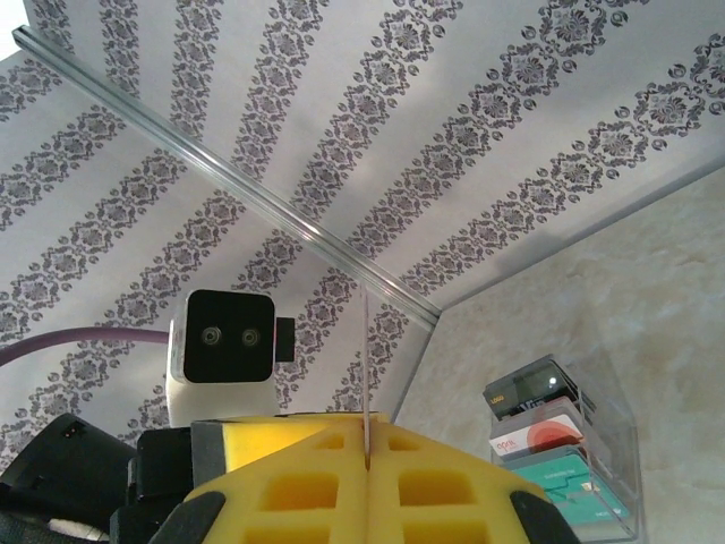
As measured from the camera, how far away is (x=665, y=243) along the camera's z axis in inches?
17.65

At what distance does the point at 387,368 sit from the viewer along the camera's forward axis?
2.894ft

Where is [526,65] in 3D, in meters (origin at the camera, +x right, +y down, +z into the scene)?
(0.179, -0.231, 0.484)

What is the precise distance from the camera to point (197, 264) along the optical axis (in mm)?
805

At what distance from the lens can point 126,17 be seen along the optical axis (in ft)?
2.314

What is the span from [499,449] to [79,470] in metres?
0.315

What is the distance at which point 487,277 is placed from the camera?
78.1cm

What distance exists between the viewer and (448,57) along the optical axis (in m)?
0.518

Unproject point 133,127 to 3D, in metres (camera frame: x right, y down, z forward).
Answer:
(-0.438, -0.284, 0.842)

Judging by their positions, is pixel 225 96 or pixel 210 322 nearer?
pixel 210 322

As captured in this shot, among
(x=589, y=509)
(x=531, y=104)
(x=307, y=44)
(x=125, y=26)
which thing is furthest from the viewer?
(x=125, y=26)

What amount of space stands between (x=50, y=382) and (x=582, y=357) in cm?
72.5

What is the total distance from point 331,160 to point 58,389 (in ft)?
1.799

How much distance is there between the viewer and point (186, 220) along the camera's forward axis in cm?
82.4

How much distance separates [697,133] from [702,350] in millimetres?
249

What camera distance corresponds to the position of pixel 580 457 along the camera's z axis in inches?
12.41

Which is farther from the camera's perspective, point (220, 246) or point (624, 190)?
point (220, 246)
